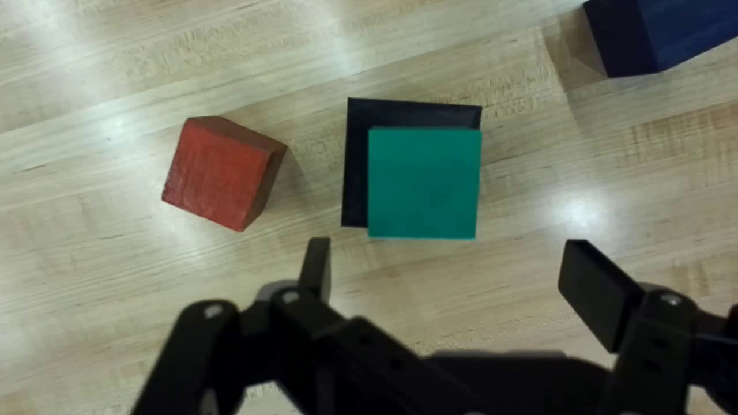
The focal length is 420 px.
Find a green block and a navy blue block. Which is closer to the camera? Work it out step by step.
Green block: at (424, 159), depth ≈ 12.2 cm
Navy blue block: at (652, 33), depth ≈ 21.2 cm
Depths: 12.2 < 21.2
Answer: green block
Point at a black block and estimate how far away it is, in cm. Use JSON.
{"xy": [372, 113], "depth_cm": 20.1}
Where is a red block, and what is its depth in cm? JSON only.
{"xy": [226, 162], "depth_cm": 23.4}
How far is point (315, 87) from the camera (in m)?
0.274
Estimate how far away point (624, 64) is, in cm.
24.3
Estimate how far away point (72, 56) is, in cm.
27.3
